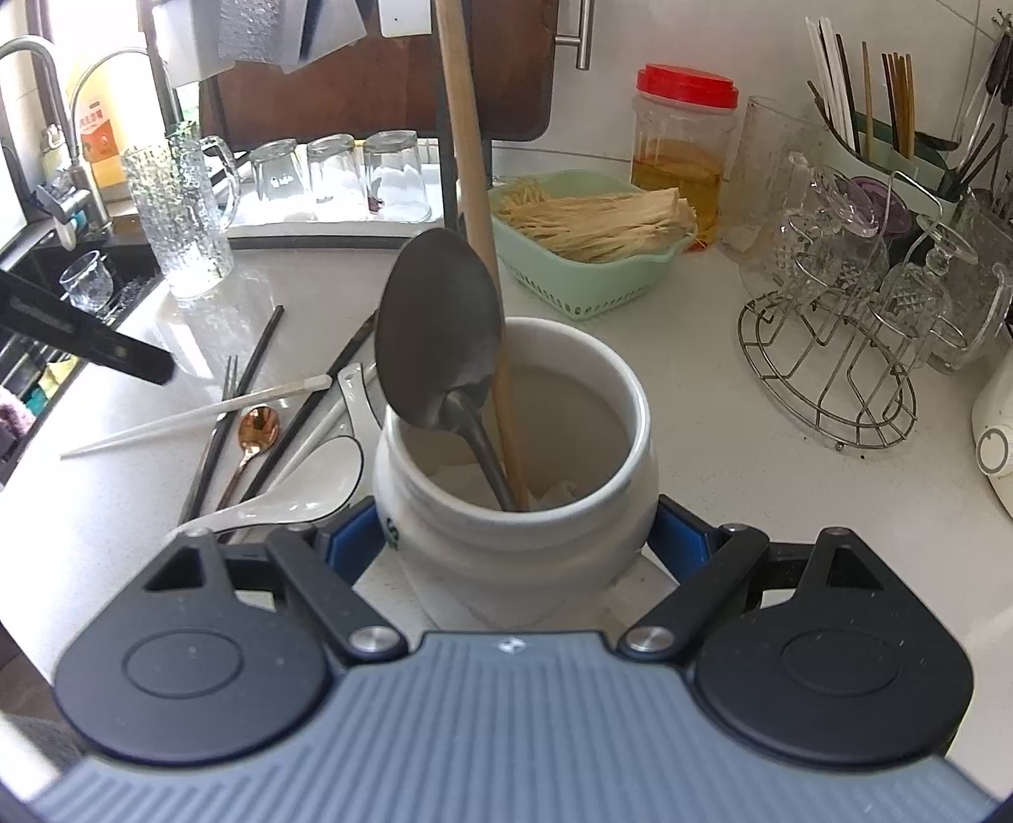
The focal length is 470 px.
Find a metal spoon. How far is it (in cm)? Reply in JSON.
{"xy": [437, 336], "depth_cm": 9.7}
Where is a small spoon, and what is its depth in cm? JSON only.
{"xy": [257, 428], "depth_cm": 26.0}
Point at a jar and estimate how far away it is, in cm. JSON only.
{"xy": [684, 146], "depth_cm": 34.6}
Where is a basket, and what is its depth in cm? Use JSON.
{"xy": [589, 254], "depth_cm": 30.5}
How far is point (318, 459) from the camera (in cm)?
24.9
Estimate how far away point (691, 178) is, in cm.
36.2
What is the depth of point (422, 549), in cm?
9.9
